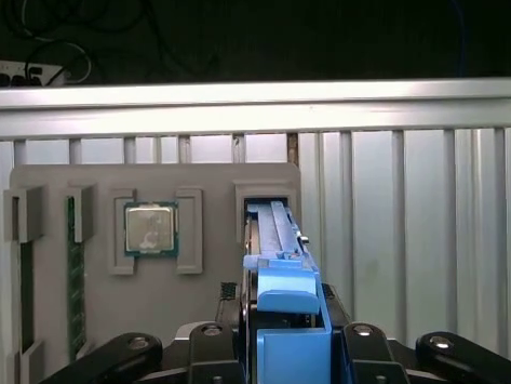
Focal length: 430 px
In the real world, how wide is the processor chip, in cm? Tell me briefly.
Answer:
The processor chip is approximately 3.4 cm in width.
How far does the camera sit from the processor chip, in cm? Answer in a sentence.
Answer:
The image puts the processor chip at a depth of 29.2 cm.
